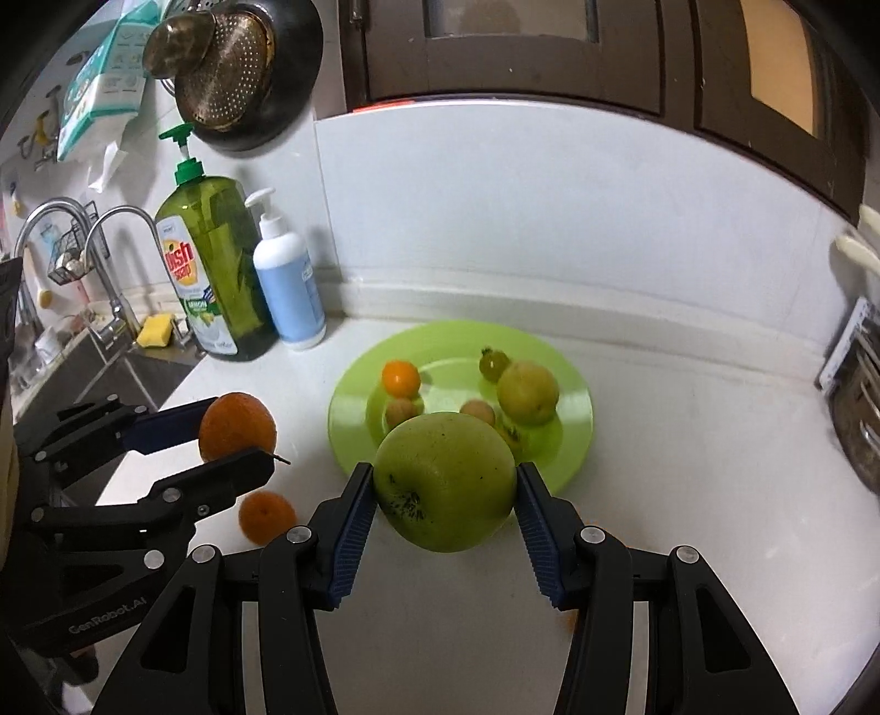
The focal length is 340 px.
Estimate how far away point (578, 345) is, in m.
0.356
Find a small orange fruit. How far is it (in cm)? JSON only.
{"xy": [401, 380], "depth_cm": 28.4}
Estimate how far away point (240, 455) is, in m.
0.111
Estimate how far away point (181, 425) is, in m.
0.124
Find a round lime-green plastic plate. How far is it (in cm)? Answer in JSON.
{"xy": [444, 351], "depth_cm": 33.8}
